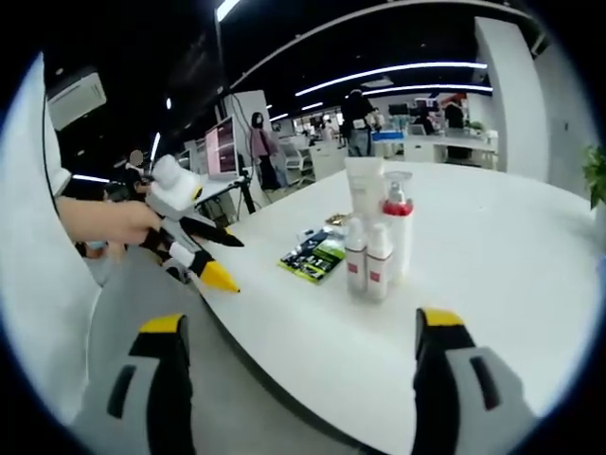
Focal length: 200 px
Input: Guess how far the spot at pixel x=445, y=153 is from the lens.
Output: About 6.9 ft from the camera.
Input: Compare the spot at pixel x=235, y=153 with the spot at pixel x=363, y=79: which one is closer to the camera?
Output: The nearer one is the spot at pixel x=235, y=153.
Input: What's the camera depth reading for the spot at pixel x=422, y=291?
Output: Maybe 0.8 ft.
